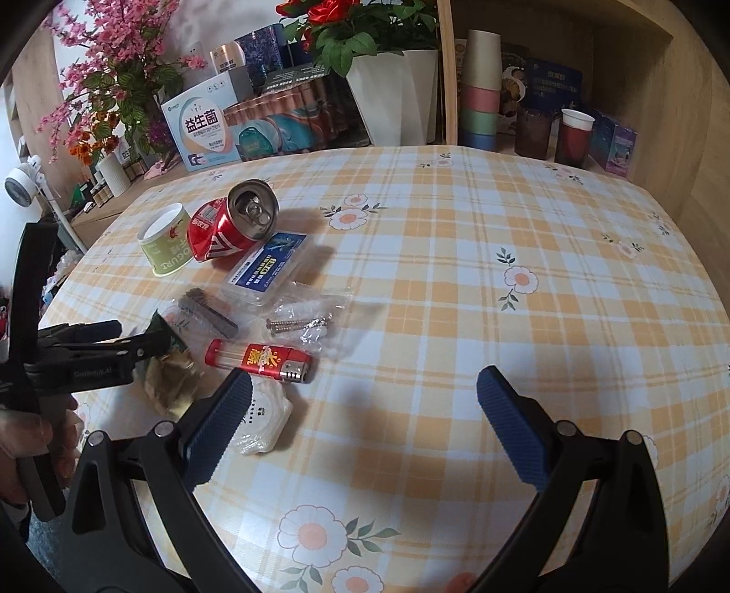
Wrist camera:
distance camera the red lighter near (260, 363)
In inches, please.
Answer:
Around 6.8 in.
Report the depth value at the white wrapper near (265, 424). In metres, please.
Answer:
Around 0.140 m.
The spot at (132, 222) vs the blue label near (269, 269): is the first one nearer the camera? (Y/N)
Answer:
N.
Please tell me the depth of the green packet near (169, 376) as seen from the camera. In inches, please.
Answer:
Around 6.2 in.
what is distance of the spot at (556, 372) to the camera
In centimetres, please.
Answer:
Around 14.9 cm.
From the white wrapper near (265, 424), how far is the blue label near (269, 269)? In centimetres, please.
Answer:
Around 11.6 cm.
